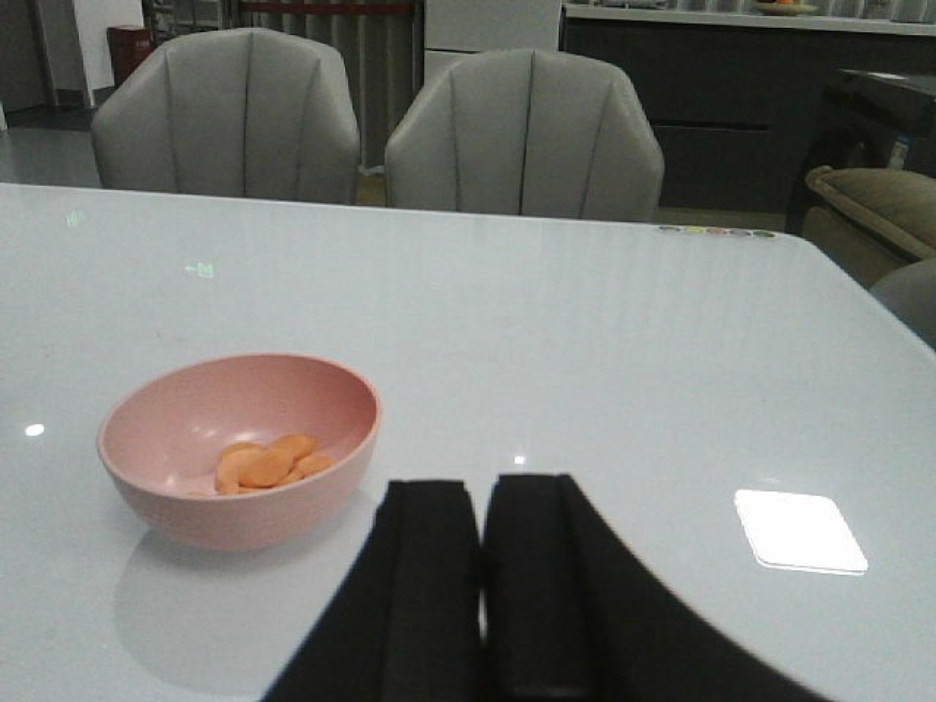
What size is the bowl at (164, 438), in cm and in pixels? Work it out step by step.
Physical size ~ 12.5 cm
Edge pixels: (112, 478), (378, 425)
Size in pixels = sqrt((378 - 112)**2 + (478 - 425)**2) = 271 px
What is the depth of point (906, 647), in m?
0.33
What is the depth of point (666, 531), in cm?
38.7
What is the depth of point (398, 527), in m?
0.10
